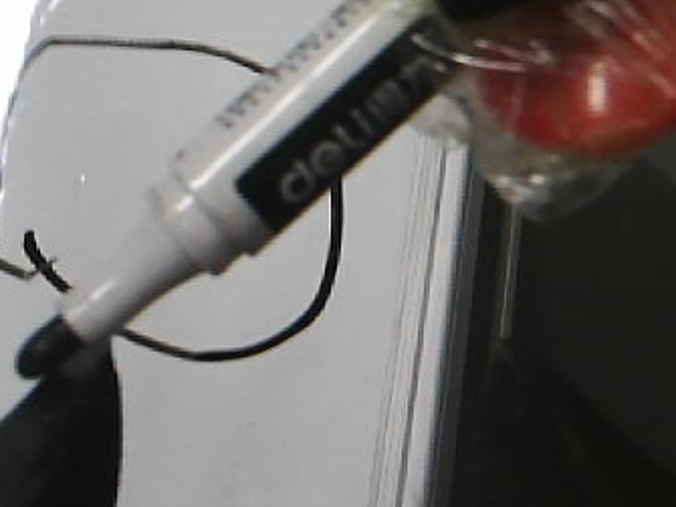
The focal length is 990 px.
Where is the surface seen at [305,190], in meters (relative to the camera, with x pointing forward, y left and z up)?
(0.103, 0.003, 0.006)

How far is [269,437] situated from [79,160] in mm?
124

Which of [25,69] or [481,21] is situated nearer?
[481,21]

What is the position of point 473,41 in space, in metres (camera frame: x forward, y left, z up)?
(0.105, -0.014, 0.023)

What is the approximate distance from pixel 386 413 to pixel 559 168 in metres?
0.251

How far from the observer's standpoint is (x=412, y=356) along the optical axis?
1.168 ft

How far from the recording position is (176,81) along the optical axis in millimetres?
381

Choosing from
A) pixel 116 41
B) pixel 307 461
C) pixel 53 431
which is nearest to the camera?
pixel 53 431

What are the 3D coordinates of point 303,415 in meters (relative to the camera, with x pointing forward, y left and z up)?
(0.356, 0.012, -0.055)

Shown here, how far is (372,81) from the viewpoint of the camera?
0.339ft

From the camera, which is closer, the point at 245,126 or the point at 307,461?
the point at 245,126

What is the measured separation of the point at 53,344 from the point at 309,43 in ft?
0.136

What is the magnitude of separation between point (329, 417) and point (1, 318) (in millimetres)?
123

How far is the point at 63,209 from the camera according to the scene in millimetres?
370

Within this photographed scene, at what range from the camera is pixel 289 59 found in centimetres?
10.6

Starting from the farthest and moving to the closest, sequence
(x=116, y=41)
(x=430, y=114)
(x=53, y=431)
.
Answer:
1. (x=116, y=41)
2. (x=430, y=114)
3. (x=53, y=431)

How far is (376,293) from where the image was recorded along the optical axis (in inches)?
14.37

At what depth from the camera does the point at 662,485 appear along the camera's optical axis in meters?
0.088

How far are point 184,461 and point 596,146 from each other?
269 millimetres

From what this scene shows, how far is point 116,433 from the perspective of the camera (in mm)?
114

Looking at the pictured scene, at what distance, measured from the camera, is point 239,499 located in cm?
35.0

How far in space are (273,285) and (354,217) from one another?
0.039 meters
